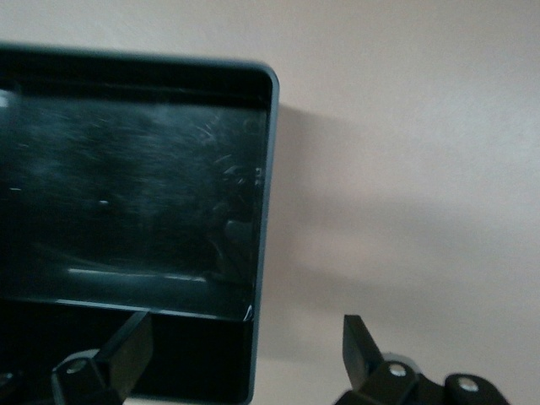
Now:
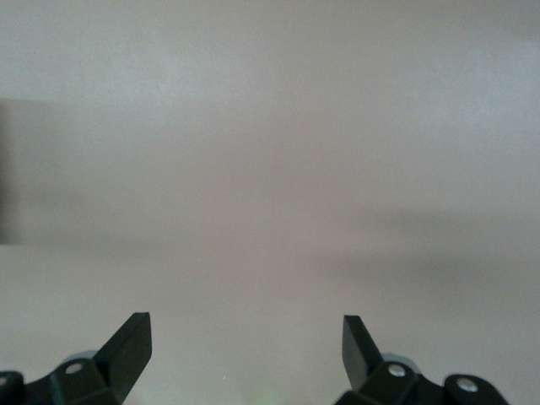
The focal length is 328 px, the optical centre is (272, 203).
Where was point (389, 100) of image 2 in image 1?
[371, 173]
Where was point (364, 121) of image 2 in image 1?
[326, 199]
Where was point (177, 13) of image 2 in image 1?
out of view
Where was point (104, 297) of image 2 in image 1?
out of view
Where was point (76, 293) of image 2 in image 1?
out of view
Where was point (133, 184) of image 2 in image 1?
out of view
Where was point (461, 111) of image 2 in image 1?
[479, 211]
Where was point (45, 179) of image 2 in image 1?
out of view
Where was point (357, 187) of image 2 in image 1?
[298, 297]
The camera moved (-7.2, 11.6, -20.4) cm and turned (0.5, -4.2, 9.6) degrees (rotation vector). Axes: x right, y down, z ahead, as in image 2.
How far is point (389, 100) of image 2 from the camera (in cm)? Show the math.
Same point in image 1: (371, 173)
Lens distortion: small
Without the rotation = (371, 173) rotated by (-0.5, 4.2, -9.6) degrees = (391, 157)
Shift in y = 157 - 100 = 57 px
Pixels from centre = 157 - 203 = -46 px
Depth = (focal length × move down - pixels from centre × move ahead) / shift = (328 × 11.6 - (-46) × (-20.4)) / 57 = (3804.8 - 938.4) / 57 = 2866.4 / 57 = 50.3 cm
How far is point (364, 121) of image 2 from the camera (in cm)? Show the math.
Same point in image 1: (326, 199)
Lens distortion: small
Without the rotation = (326, 199) rotated by (-0.5, 4.2, -9.6) degrees = (350, 191)
Shift in y = 191 - 121 = 70 px
Pixels from centre = 191 - 203 = -12 px
Depth = (focal length × move down - pixels from centre × move ahead) / shift = (328 × 11.6 - (-12) × (-20.4)) / 70 = (3804.8 - 244.8) / 70 = 3560 / 70 = 50.9 cm
